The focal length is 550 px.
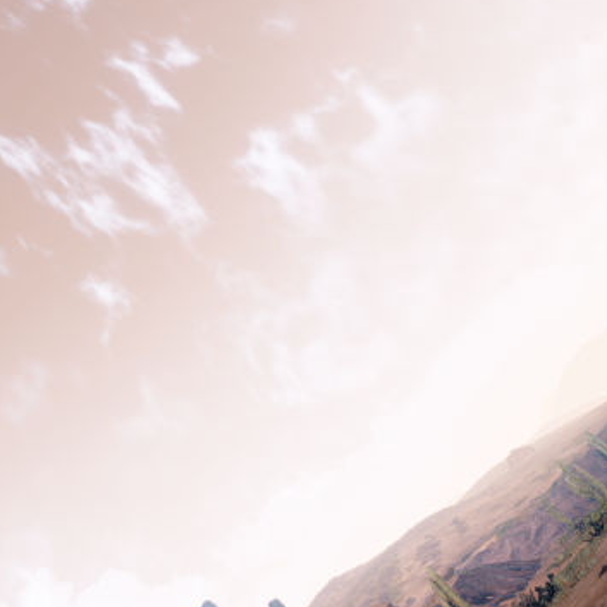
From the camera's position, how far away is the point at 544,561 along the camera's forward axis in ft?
117

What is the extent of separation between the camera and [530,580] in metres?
31.8

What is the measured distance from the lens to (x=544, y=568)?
110 ft

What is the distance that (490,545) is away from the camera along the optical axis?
59538 millimetres

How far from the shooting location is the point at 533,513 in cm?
5886

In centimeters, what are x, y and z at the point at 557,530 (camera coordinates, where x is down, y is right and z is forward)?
(2246, 2466, 5495)

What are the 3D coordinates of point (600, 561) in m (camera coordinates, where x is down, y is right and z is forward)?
(6.06, 6.86, 13.11)

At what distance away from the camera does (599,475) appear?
59.5m

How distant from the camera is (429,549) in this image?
7190 centimetres

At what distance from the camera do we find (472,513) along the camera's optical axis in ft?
248

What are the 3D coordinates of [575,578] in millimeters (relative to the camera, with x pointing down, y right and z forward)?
(7460, 7233, 15047)

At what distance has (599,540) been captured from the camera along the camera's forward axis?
17225 millimetres

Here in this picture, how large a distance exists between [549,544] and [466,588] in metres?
26.6
